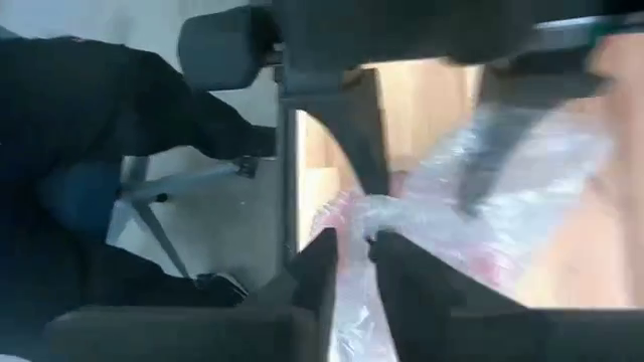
[request] Camera-wise, the surface at (572, 29) or the surface at (304, 270), which is closer?
[reply] Should be the surface at (304, 270).
[request] What's the distance to the surface at (369, 118) from the camera position?
[reply] It's about 146 mm away.
[request] Range to the surface at (395, 304)?
[reply] Approximately 82 mm.
[request] What's the as-the-crow-flies distance from the surface at (379, 285) to the surface at (395, 304)?
[reply] My estimate is 14 mm.
[request] Between the surface at (545, 29) and the surface at (304, 270), what's the distance?
[reply] ~104 mm
[request] Please compare the surface at (545, 29) and the surface at (342, 106) and say which is nearer to the camera.
[reply] It's the surface at (545, 29).
